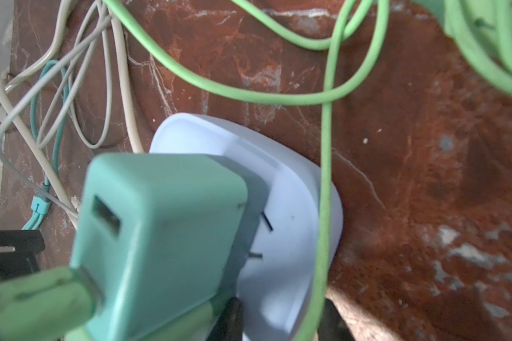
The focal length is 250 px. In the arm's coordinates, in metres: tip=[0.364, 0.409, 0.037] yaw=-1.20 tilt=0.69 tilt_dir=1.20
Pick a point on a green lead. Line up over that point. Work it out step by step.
Green lead: pixel (9, 308)
Where the gripper would land: (274, 309)
Offset right in the picture ≈ -0.018 m
Offset up in the picture ≈ 0.026 m
Picture right, in the arm's axes = (cos(yaw), sin(yaw)) = (cos(-1.20), sin(-1.20)) = (0.362, -0.932)
Picture up, in the arm's axes = (-sin(yaw), cos(yaw)) = (0.932, 0.362)
Move = offset right * picture right + offset up * picture up = -0.018 * (0.362, -0.932) + 0.026 * (0.932, 0.362) = (0.018, 0.026) m
New position = tip + move = (0.364, 0.409) + (0.018, 0.026) = (0.382, 0.435) m
Length of the move = sqrt(0.018^2 + 0.026^2) = 0.032 m
Lined up already (within 0.02 m)? 0.032 >= 0.02, so no
